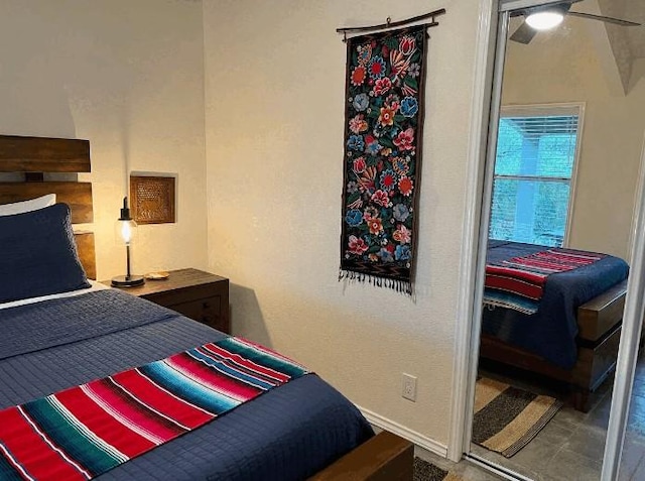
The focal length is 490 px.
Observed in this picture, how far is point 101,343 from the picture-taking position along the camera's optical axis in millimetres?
1590

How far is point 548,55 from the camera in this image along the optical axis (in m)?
1.93

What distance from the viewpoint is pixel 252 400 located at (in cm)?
127

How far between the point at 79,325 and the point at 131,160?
4.44 ft

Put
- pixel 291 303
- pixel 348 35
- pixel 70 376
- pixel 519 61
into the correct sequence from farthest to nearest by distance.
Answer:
pixel 291 303, pixel 348 35, pixel 519 61, pixel 70 376

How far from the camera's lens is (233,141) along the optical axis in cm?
299

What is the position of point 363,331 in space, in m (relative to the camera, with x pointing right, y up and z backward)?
(0.21, -0.46, -2.49)

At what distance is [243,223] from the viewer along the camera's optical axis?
9.95 ft

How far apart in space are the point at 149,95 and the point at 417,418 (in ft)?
7.60

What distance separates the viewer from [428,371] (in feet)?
7.36

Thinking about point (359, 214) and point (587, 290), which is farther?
point (359, 214)

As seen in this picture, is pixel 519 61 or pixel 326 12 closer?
pixel 519 61

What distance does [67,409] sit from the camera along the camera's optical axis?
1174 mm

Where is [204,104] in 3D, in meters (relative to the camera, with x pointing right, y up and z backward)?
(-0.76, 0.87, -3.12)

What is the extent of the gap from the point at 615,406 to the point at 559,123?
1106mm

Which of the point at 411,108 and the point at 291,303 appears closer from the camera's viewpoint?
the point at 411,108

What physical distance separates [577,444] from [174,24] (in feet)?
10.0

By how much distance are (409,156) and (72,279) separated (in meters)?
1.60

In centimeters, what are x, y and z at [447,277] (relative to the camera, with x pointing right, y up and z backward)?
(55, -16, -212)

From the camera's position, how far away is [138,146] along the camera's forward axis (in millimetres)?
2850

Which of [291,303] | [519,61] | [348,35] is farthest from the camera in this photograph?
[291,303]

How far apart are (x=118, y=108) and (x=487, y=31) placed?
1979mm

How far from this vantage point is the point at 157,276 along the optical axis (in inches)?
110
